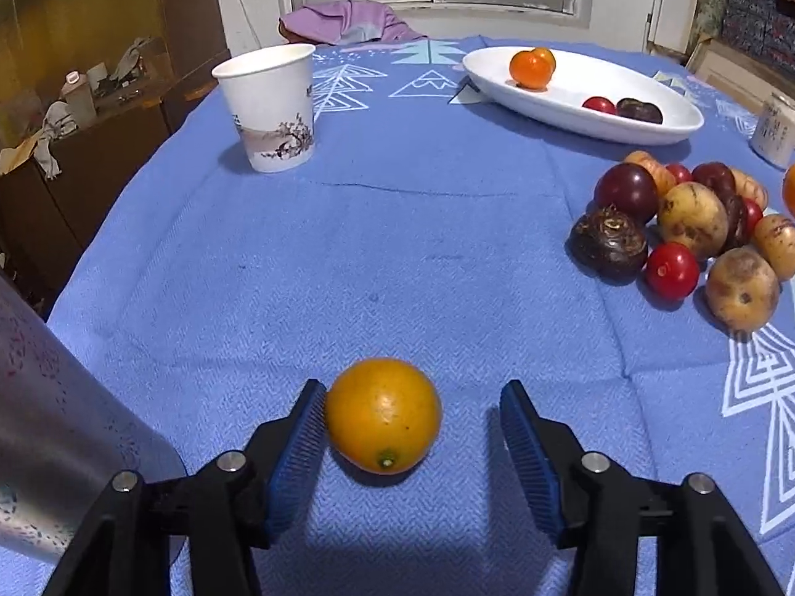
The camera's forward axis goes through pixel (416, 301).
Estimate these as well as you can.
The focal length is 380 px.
Input: Write the position of the paper cup relative to the camera as x, y, z, in cm, using the axes x right, y down, z forward.
Output: (-9.2, -12.4, 21.3)
Input: how far is the small yellow-orange citrus from the camera along each axis (x right, y down, z forward)? give three numbers in cm.
Output: (-0.7, 3.0, 9.2)
